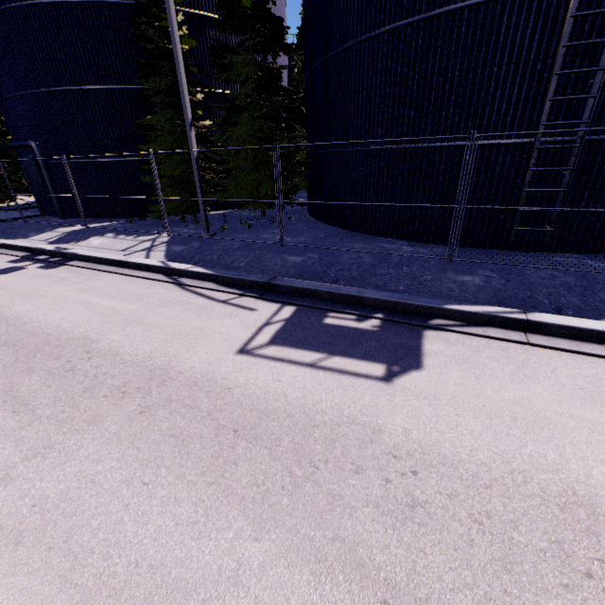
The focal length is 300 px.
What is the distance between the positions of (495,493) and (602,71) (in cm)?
948

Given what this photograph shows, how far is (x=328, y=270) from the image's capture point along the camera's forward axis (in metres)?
8.27

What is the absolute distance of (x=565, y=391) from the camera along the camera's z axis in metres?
3.91

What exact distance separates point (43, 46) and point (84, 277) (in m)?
13.4

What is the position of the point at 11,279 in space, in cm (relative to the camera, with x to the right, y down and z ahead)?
(-820, -65, 853)

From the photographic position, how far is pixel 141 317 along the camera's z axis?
618 cm

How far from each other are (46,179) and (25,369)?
16.8m

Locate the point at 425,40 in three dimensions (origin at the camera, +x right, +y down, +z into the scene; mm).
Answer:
(3384, -7195, 8297)

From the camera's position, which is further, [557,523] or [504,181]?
[504,181]

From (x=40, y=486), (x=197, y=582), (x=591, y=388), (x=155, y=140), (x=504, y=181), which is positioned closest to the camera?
(x=197, y=582)

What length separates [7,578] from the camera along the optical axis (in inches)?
90.8

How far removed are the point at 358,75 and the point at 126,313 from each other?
10.2 meters

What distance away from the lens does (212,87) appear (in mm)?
15883

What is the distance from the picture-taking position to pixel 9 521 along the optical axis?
2.68 metres

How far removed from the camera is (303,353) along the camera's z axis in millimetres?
4863

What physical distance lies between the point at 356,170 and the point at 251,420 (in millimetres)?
10137

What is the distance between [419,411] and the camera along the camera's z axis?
3.68m

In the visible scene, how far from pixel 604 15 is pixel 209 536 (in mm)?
11872

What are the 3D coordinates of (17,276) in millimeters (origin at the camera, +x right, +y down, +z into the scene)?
(-8229, -751, 8734)

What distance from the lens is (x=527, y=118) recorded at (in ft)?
25.6

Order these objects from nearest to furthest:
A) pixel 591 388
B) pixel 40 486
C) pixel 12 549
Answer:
pixel 12 549 → pixel 40 486 → pixel 591 388

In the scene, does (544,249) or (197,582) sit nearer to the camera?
(197,582)

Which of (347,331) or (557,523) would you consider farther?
(347,331)
